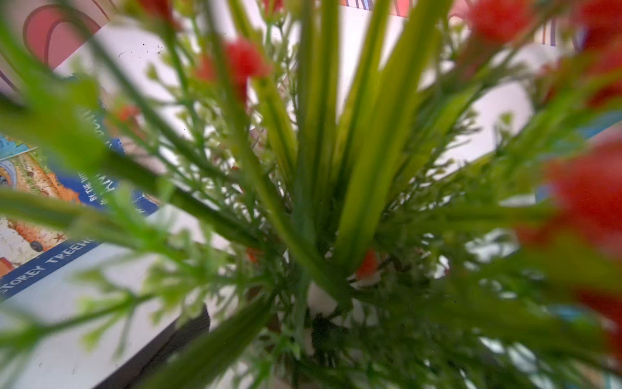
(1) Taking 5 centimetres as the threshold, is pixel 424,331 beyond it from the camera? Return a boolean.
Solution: true
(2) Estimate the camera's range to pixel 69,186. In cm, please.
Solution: 16.2 centimetres or so.
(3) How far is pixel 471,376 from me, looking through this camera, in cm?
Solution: About 6.5 centimetres.
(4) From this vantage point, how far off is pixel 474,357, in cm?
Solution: Close to 6.5 centimetres.
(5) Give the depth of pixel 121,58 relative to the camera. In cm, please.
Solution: Approximately 26.0 centimetres.
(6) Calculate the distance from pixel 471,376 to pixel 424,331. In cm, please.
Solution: They're about 1.7 centimetres apart.
